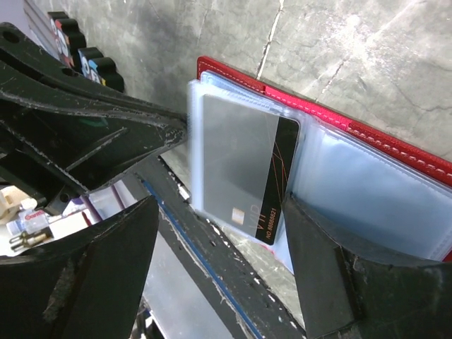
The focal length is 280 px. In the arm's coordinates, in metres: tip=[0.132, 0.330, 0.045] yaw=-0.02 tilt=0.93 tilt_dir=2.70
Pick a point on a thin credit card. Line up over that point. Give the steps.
Thin credit card: pixel (250, 143)
Going straight down, the gripper lands at: (244, 191)
Offset right in the picture: about 0.002 m
Offset up in the picture: about 0.031 m
Picture right, in the arm's axes = (cos(yaw), sin(yaw)) = (cos(-0.02), sin(-0.02)) = (1.000, -0.020)
Picture up, in the arm's axes = (-sin(yaw), cos(yaw)) = (0.020, 1.000)
Move = offset right * picture right + offset up * picture up = 0.002 * (1.000, -0.020) + 0.031 * (0.020, 1.000) = (0.003, 0.031) m
Target = tip + move = (0.132, 0.330) + (0.003, 0.031) = (0.135, 0.361) m
Length of the move = sqrt(0.003^2 + 0.031^2) = 0.031 m
Lined up before moving (within 0.02 m)? 0.031 >= 0.02, so no
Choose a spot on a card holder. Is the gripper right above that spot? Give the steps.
Card holder: pixel (382, 187)
Going straight down, the gripper lands at: (244, 191)
Offset right in the picture: about 0.065 m
Offset up in the picture: about 0.032 m
Picture right, in the arm's axes = (cos(yaw), sin(yaw)) = (cos(-0.02), sin(-0.02)) = (1.000, -0.020)
Picture up, in the arm's axes = (-sin(yaw), cos(yaw)) = (0.020, 1.000)
Move = offset right * picture right + offset up * picture up = 0.065 * (1.000, -0.020) + 0.032 * (0.020, 1.000) = (0.066, 0.031) m
Target = tip + move = (0.132, 0.330) + (0.066, 0.031) = (0.198, 0.361) m
Length of the move = sqrt(0.066^2 + 0.031^2) = 0.073 m
Lined up (within 0.02 m)? 0.073 >= 0.02, so no
